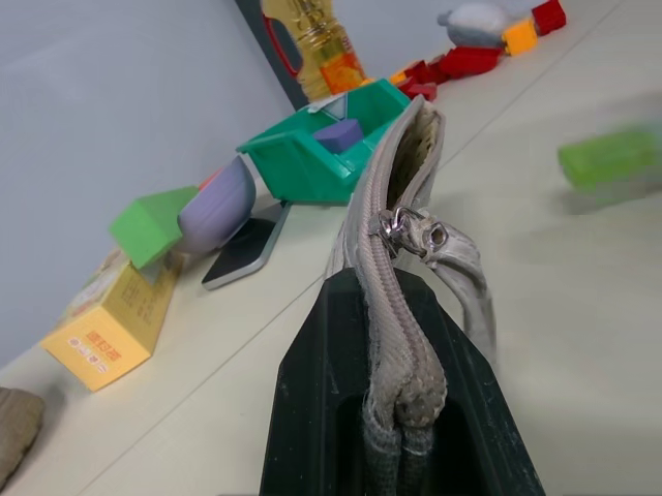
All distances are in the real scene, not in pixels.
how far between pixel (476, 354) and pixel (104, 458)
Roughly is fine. Straight line: 26 centimeters.
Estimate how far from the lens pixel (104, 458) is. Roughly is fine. About 24 centimeters from the camera.
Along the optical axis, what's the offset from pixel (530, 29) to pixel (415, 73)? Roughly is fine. Pixel (415, 73) is farther by 10 centimeters.
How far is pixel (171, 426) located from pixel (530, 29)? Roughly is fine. About 56 centimeters, straight-line.
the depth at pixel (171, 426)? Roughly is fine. It's 24 centimeters away.
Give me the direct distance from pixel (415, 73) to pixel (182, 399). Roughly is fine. It's about 53 centimeters.
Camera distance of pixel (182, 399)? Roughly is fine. That's 26 centimeters.
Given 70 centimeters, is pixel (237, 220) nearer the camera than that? yep
